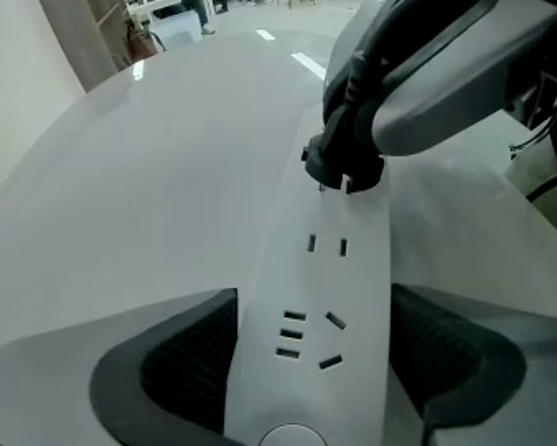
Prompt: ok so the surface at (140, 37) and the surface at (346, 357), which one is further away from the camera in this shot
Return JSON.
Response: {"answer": "surface at (140, 37)"}

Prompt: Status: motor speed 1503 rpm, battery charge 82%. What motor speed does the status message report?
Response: The status message reports a motor speed of 1503 rpm.

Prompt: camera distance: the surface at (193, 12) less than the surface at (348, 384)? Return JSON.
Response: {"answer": false}

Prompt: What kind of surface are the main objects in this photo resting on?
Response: They are resting on a smooth, glossy white surface that resembles a tabletop.

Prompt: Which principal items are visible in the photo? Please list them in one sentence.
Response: The principal items visible are a power strip, a plug with its cable, the jaws of a gripper in the foreground, and part of a second gripper or robotic arm.

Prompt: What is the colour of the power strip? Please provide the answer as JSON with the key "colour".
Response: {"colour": "white"}

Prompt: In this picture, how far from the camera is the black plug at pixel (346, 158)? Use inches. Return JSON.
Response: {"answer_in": 3.7}

